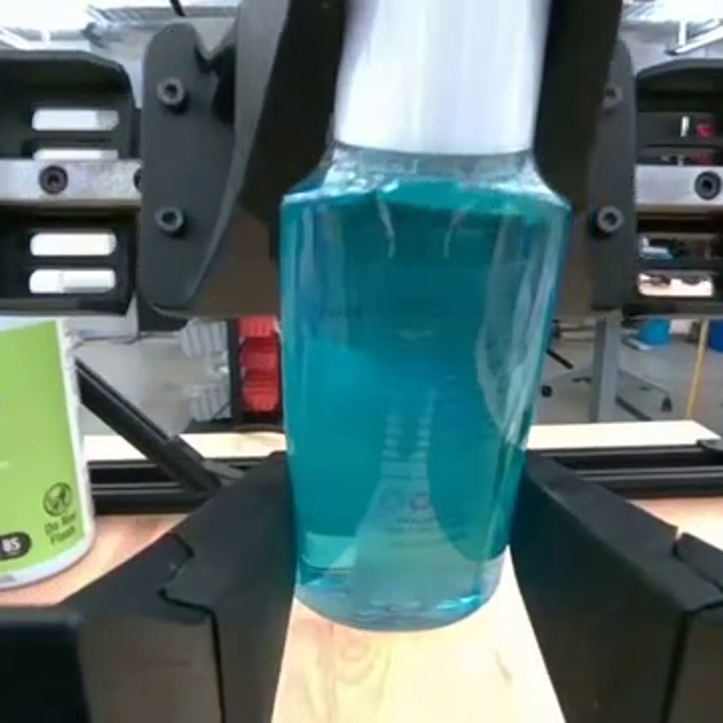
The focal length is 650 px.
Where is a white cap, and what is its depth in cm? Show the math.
Pixel: (442, 57)
Edge pixels: (340, 77), (539, 77)
Span in the image = 539 - 340 = 199 px
Physical span ≈ 2.3 cm
Depth = focal length · physical span / span in the image = 650 · 2.3 / 199 = 7.5 cm
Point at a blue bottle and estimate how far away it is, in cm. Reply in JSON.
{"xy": [424, 221], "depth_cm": 7.6}
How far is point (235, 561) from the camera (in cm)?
6.7
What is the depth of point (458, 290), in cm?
8.0
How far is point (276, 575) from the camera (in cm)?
8.3
